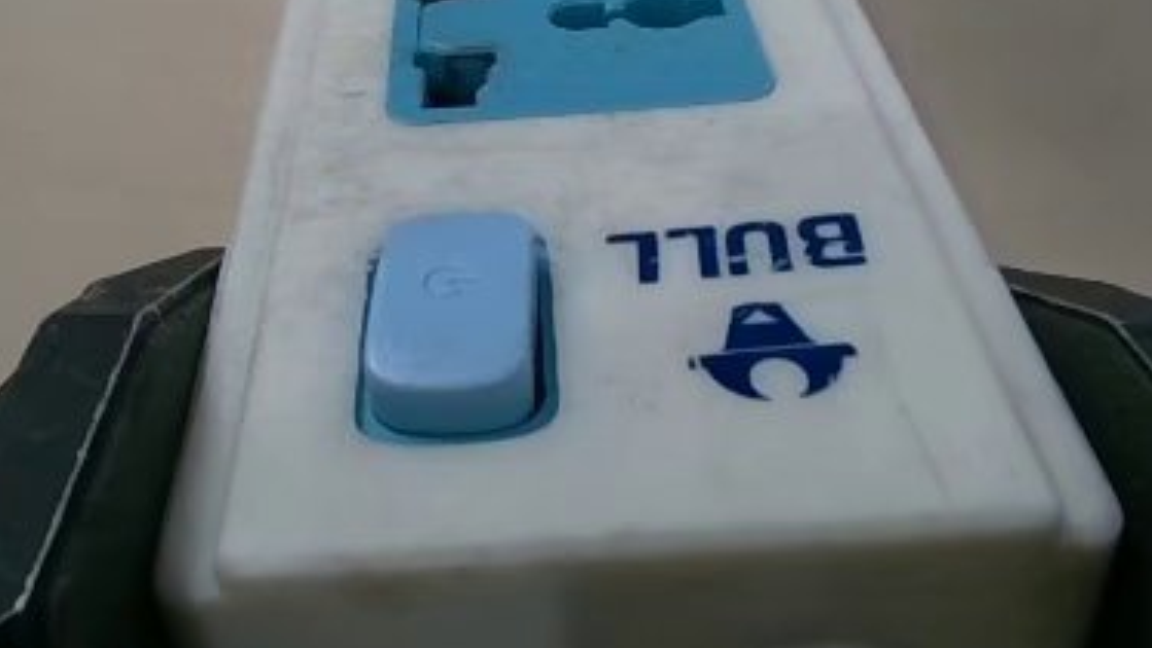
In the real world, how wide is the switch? Approx. 1.0 centimetres.
